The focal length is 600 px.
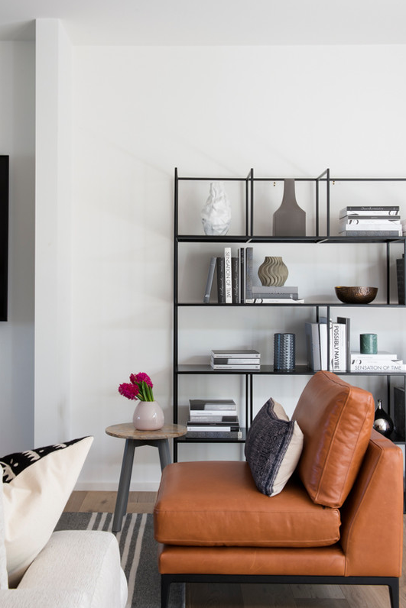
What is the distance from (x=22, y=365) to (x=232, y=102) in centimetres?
217

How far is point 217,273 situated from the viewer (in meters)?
3.66

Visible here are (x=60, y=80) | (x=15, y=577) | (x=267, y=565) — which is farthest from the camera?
(x=60, y=80)

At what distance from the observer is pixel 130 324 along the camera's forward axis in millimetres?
3852

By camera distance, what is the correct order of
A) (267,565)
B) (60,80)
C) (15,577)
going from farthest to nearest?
1. (60,80)
2. (267,565)
3. (15,577)

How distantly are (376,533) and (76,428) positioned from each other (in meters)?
2.19

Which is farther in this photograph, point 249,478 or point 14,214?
point 14,214

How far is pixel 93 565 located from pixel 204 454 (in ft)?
8.44

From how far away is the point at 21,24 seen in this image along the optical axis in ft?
11.6

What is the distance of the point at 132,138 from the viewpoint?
383 centimetres

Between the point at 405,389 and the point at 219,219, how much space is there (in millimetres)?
1489

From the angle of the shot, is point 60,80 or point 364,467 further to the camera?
point 60,80

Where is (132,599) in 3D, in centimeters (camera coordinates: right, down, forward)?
(-29, 119, 247)

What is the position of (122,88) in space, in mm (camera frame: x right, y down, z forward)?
(-522, -1402, 3832)

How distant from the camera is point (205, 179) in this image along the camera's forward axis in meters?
3.61

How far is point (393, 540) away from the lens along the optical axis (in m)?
2.21

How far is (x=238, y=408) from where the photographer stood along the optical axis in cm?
390

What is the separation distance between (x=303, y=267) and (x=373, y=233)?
49cm

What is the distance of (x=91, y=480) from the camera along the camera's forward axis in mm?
3857

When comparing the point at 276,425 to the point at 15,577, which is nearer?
the point at 15,577

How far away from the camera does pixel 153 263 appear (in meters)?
3.85

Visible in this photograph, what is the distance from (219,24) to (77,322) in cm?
204

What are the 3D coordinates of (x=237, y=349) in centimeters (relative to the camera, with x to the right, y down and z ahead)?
(22, 29, 385)
